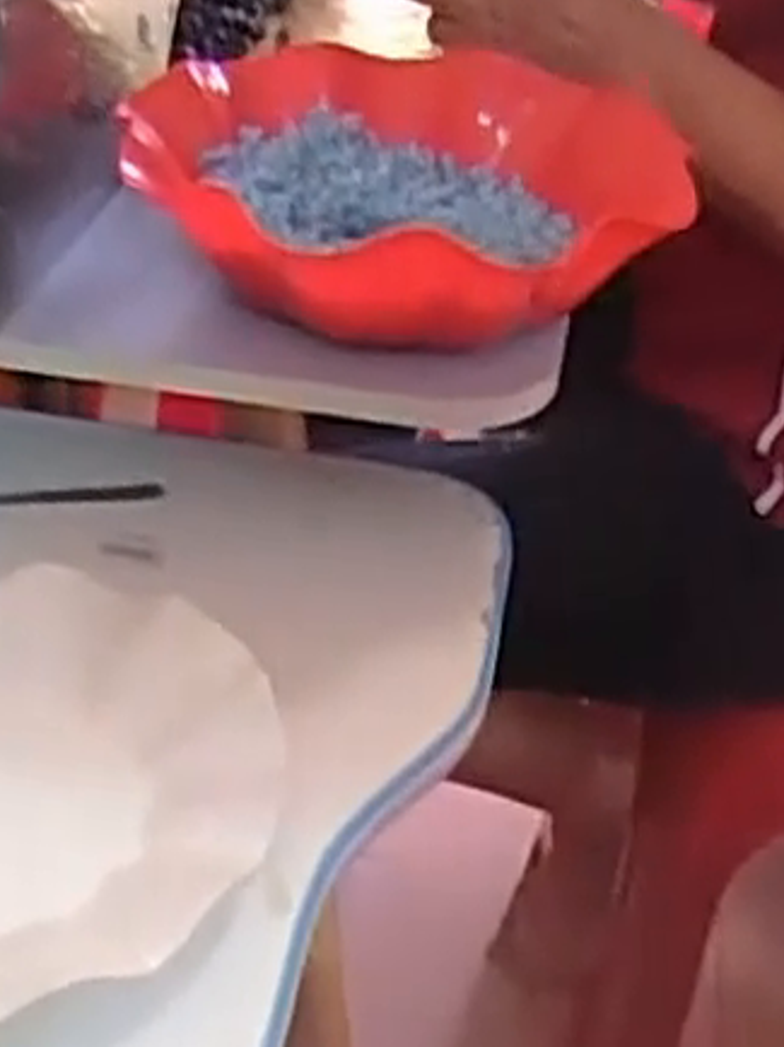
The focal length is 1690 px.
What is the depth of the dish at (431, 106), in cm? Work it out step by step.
Edges: (125, 179), (696, 197)
Actual size ~ 23.5 cm
Size in the image = sqrt((696 - 125)**2 + (197 - 179)**2) = 571 px
Distance = focal length * actual size / size in the image = 1690 * 23.5 / 571 = 69.6 cm
